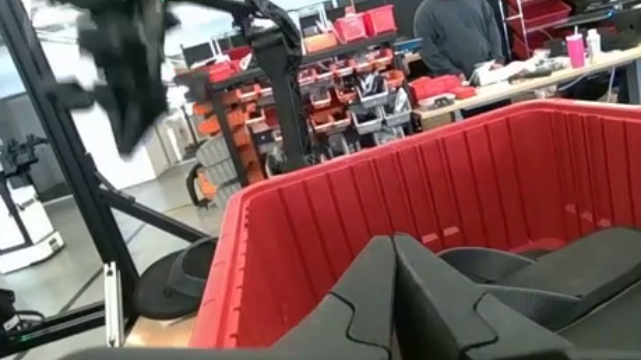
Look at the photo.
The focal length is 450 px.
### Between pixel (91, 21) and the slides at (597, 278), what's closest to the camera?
The slides at (597, 278).

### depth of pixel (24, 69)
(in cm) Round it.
Roughly 71 centimeters.

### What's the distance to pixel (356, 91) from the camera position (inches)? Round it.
Roughly 90 inches.

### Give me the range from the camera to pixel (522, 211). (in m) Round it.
Roughly 0.61 meters.

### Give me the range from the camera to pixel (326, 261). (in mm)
Roughly 600 millimeters.

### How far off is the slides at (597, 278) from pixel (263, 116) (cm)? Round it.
Roughly 224 centimeters.

